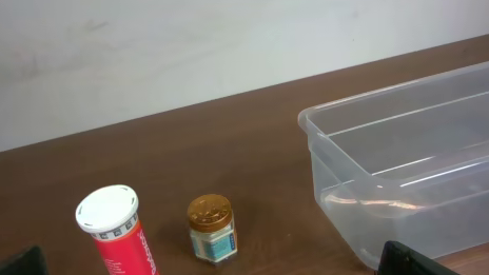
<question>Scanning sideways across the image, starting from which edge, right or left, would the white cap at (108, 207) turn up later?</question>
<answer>right</answer>
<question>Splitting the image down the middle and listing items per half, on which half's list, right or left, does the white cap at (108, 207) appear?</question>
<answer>left</answer>
